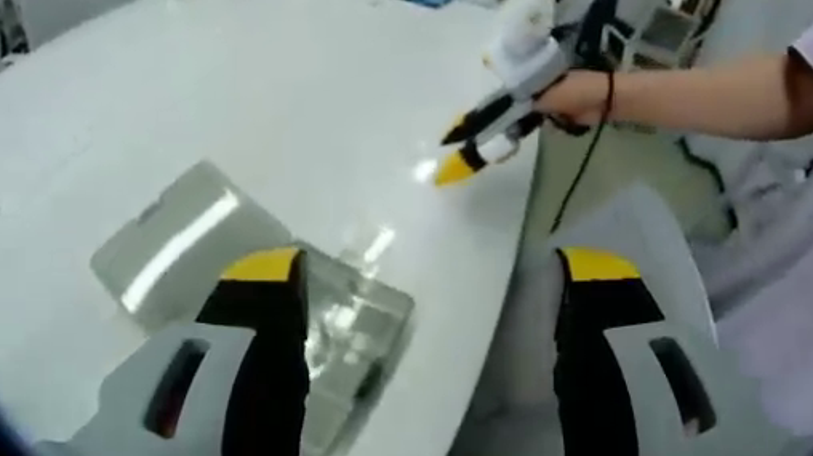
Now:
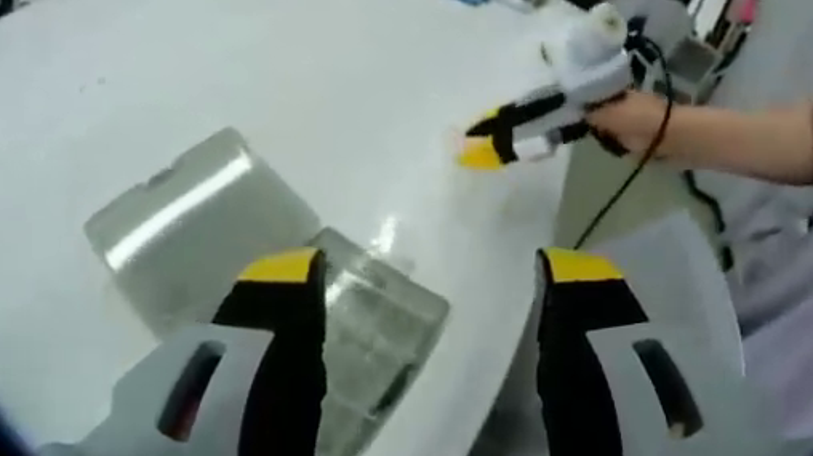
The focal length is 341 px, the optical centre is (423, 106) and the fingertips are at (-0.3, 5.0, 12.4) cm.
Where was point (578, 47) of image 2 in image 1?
[510, 45]
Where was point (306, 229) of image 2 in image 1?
[282, 242]
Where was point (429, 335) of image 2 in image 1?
[400, 330]
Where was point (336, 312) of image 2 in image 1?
[319, 318]
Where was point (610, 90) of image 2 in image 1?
[550, 77]
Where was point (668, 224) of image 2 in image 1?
[627, 203]
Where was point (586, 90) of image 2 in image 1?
[529, 82]
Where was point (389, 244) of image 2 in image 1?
[360, 251]
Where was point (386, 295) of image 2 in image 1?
[360, 297]
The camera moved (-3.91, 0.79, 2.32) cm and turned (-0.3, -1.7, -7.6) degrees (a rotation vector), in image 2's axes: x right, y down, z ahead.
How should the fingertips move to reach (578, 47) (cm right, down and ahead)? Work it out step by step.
Match in image 1: (510, 45)
Lens distortion: too large to triangulate
Depth ~ 24.6 cm
Right of the camera ~ 12.2 cm
Down from the camera ~ -4.7 cm
Offset = (right, down, depth) - fingertips = (12.2, -4.7, 24.6) - (-0.3, 5.0, 12.4) = (12.5, -9.7, 12.2) cm
If I closed now, would that point be between the fingertips? no
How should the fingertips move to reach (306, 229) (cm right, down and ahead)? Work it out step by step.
Match in image 1: (282, 242)
Lens distortion: too large to triangulate
Depth ~ 24.5 cm
Right of the camera ~ -9.2 cm
Down from the camera ~ 9.7 cm
Offset = (right, down, depth) - fingertips = (-9.2, 9.7, 24.5) - (-0.3, 5.0, 12.4) = (-8.9, 4.7, 12.1) cm
If I closed now, would that point be between the fingertips? no
